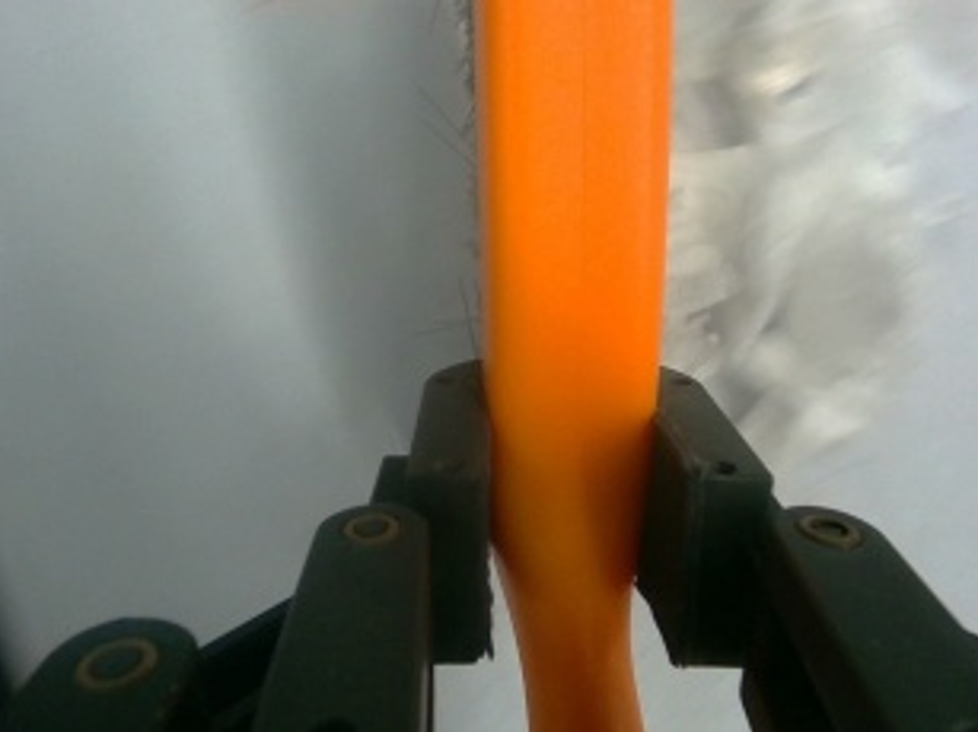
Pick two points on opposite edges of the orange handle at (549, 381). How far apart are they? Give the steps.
Real size: about 2.1 cm
Edge pixels: (489, 381), (654, 381)
Size in the image = 654 - 489 = 165 px
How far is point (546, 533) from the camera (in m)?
0.09
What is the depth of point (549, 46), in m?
0.08
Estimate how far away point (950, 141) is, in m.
0.18
